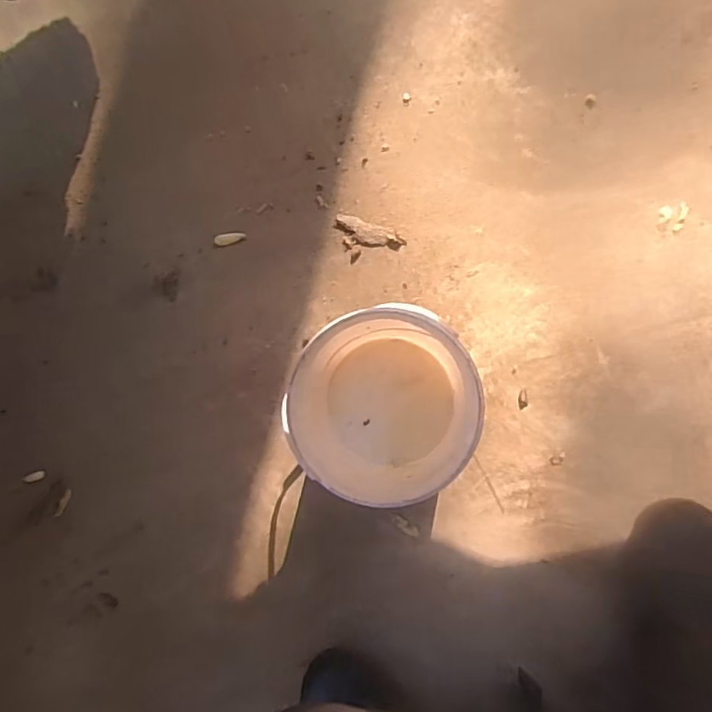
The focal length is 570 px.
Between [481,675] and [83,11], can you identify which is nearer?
[481,675]

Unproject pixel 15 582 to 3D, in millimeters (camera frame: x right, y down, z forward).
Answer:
(-361, 238, 606)

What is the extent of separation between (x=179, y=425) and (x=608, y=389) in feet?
1.475

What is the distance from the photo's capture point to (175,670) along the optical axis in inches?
24.08

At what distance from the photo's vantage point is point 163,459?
62.4cm

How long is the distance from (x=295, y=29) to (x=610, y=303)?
45.7 cm

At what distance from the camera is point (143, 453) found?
0.629 metres

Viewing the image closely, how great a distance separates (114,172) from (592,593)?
676 millimetres

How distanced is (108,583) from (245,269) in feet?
1.211

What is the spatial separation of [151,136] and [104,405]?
0.306 metres

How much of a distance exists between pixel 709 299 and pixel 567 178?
7.33 inches

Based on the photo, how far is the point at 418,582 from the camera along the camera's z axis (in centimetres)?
59.5

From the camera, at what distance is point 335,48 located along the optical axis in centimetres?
63.0

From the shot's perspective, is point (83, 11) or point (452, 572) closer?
point (452, 572)

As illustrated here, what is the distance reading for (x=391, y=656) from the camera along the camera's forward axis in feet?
1.965

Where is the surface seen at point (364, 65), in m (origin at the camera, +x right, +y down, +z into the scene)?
(0.009, -0.321, 0.625)

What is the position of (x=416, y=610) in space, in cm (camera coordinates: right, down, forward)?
(6.1, 25.9, 59.6)

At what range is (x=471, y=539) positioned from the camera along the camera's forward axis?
0.594 meters

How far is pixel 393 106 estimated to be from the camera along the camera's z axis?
622mm

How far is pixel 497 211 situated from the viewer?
60.7 centimetres
